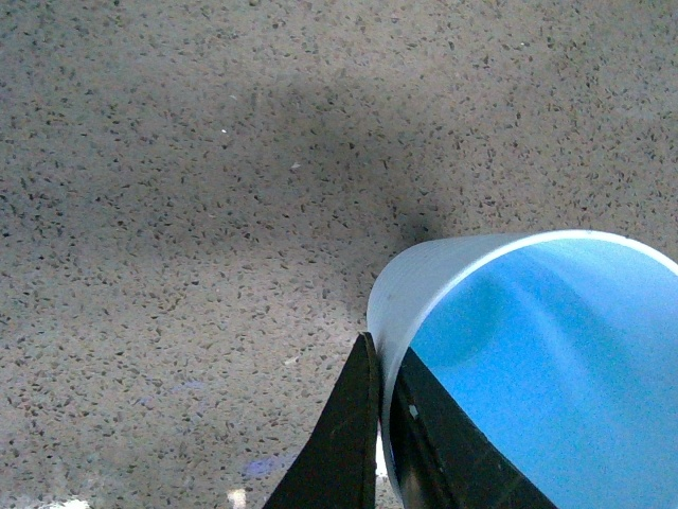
[request] How far into the scene is the spot at (71,185), counting from the camera (millimeters)? Just the number.
[reply] 166
[request] the depth at the spot at (17,142) (millimeters)? Just the number.
[reply] 162
[request] Compared with the spot at (73,200), is the spot at (554,29) farther from the camera? Return a boolean.
[reply] True
[request] the depth at the spot at (106,77) (millimeters)? Just the number.
[reply] 168
[request] I want to know how far the spot at (337,37) is from the camera. I need it in millimeters. Just the number.
[reply] 184
